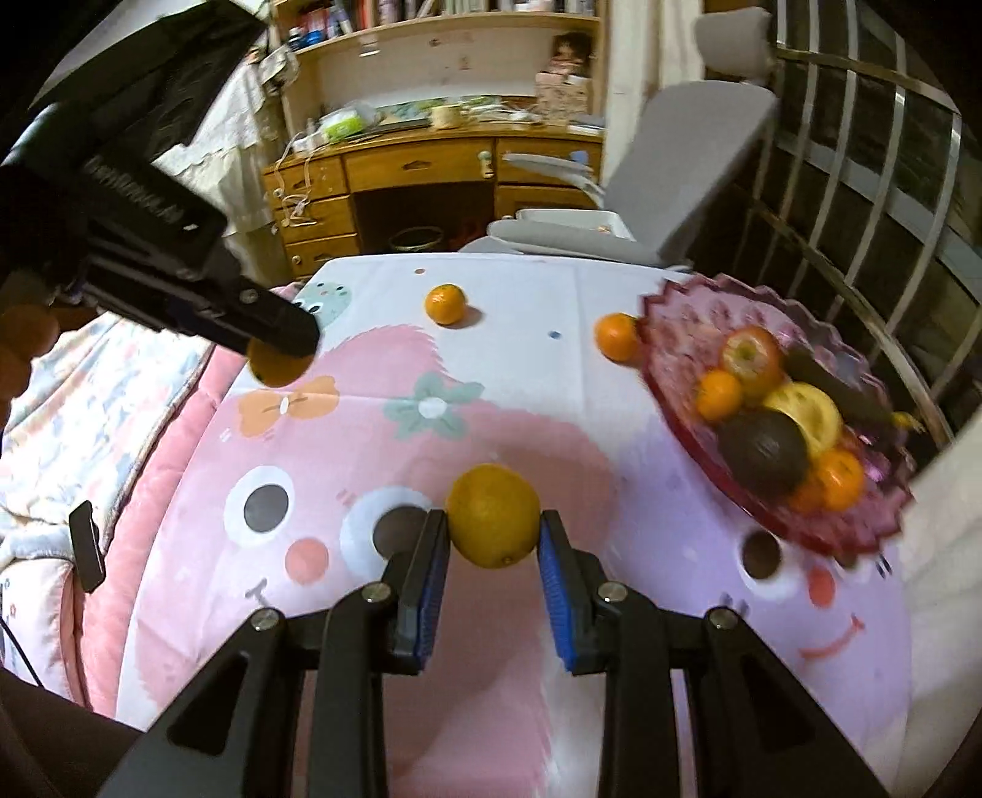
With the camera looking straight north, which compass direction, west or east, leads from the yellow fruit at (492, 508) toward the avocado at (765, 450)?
east
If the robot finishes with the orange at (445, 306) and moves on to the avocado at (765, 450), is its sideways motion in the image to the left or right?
right
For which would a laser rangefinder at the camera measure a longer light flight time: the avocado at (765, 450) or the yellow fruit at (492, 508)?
the avocado
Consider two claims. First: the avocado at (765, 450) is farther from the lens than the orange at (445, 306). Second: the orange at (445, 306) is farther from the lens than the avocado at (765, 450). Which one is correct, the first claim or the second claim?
the second claim
